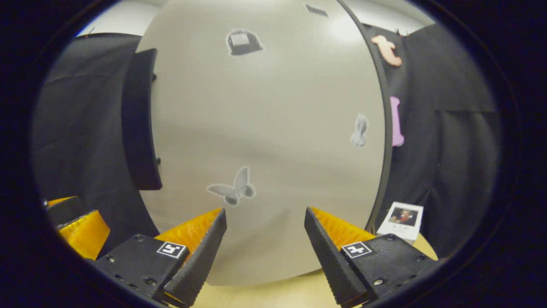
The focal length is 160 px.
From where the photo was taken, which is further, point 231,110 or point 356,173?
point 356,173

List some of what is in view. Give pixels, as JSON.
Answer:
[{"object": "handle", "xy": [140, 121]}]

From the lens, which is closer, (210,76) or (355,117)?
(210,76)

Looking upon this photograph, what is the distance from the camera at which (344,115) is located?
19.0 cm

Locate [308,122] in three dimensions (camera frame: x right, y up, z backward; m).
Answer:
(0.042, 0.041, -0.179)

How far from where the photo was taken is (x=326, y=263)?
0.255 feet

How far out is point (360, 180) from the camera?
0.709 feet

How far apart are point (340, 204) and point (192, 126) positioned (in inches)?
9.20

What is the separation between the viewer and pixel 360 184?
8.58 inches

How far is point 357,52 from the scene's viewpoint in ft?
0.590

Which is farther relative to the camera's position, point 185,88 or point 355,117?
point 355,117

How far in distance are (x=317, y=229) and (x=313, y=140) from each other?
0.373 ft

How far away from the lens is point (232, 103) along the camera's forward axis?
154 millimetres

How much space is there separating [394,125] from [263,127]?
0.810m

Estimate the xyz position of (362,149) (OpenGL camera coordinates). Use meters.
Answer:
(0.133, 0.007, -0.206)

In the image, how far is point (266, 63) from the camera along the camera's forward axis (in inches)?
6.05

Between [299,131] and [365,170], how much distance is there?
0.136 m

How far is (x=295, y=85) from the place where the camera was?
16.7 centimetres
